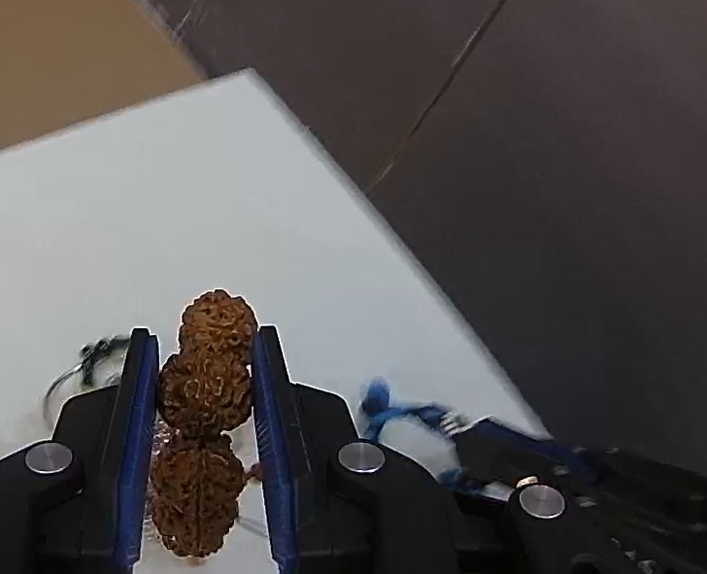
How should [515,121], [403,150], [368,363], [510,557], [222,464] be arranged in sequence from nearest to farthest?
[510,557]
[222,464]
[368,363]
[515,121]
[403,150]

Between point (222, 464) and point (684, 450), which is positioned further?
point (684, 450)

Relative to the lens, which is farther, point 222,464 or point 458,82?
point 458,82

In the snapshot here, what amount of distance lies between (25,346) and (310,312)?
146 millimetres

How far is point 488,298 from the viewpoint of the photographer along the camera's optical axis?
796 millimetres

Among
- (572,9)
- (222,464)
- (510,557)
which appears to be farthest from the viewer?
(572,9)

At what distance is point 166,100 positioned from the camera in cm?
34.3

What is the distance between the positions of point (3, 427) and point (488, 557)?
220 millimetres

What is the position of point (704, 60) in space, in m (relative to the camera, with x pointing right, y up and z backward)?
(0.363, 0.197, -0.489)

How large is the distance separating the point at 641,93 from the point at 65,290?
56.3 centimetres

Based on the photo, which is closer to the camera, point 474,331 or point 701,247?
point 701,247

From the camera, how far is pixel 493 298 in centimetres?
78.9

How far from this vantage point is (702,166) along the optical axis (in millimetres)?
536

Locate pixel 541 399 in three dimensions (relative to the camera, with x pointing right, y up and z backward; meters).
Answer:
(0.266, -0.160, -0.799)

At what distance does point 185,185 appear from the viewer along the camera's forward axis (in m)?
0.320

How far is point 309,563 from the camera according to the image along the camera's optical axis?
7.0 centimetres

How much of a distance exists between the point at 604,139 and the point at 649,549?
1.746 ft

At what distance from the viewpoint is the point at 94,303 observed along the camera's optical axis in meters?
0.265

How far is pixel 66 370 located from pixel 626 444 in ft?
2.359

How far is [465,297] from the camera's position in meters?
0.824

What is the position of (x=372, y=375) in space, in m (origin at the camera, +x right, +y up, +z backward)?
(0.011, -0.047, -0.317)

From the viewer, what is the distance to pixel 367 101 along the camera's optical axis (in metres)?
0.795

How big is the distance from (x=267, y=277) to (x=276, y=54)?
65.5 cm
